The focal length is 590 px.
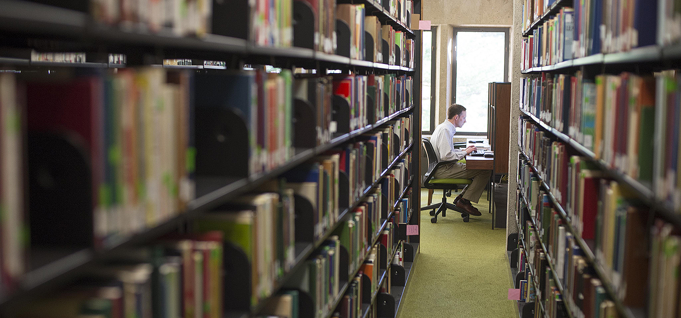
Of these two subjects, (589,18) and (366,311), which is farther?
(366,311)

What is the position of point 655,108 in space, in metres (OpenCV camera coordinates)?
(0.76, -0.12, 1.42)

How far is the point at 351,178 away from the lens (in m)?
2.58

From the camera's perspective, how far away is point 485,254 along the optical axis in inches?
212

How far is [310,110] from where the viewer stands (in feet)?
6.28

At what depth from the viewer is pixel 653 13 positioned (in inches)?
59.1

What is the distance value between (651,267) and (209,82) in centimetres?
113

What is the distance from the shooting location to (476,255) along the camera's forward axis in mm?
5355

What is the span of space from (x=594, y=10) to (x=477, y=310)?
2.59 meters

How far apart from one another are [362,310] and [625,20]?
76.7 inches

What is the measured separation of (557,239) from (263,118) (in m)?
1.65

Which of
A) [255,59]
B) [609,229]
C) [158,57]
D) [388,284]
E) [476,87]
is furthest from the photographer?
[476,87]

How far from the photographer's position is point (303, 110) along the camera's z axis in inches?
75.5

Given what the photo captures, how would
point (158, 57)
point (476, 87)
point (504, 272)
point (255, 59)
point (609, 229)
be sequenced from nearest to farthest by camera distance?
point (158, 57)
point (609, 229)
point (255, 59)
point (504, 272)
point (476, 87)

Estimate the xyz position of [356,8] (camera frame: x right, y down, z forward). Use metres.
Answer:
(0.07, -0.69, 2.73)

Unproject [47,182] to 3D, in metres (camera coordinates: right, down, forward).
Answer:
(-0.42, 0.03, 0.85)

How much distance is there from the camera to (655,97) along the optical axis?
1439 millimetres

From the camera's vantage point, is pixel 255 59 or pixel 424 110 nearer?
pixel 255 59

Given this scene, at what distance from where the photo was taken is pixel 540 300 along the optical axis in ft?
10.4

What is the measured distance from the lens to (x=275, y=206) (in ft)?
5.31

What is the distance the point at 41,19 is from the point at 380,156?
2.76 m

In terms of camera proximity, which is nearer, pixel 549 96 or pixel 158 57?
pixel 158 57

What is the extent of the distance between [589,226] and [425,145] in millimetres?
4239
